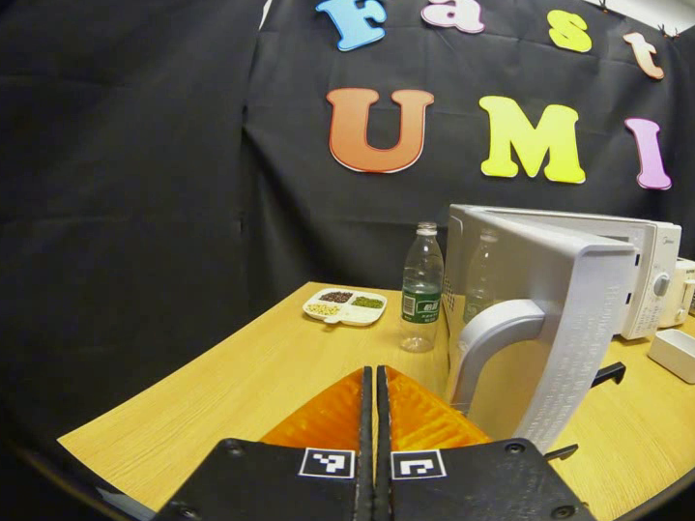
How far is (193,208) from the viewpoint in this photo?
696mm

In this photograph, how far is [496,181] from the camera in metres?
0.77

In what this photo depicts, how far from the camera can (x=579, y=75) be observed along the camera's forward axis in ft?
2.04

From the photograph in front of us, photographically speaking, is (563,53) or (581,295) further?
(563,53)

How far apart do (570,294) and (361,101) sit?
873 millimetres

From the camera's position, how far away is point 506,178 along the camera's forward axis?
0.76 m

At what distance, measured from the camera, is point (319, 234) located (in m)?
0.85

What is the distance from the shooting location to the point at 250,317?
89.5 centimetres

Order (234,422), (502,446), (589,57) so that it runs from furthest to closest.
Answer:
(589,57), (234,422), (502,446)

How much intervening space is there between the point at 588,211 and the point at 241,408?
989 millimetres

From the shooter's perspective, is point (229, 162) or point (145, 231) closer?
point (145, 231)

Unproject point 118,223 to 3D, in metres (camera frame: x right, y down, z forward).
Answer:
(-0.501, -0.074, 0.530)

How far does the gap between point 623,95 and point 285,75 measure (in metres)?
1.15

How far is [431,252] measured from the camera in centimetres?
43.2

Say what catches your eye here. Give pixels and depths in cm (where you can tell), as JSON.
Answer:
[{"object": "microwave oven", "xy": [653, 269]}, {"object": "pale wooden table", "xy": [233, 385], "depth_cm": 34.2}]

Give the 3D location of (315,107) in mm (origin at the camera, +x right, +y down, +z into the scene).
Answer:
(-104, -495, 788)

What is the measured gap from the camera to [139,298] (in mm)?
600

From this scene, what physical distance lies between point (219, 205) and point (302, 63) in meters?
0.55
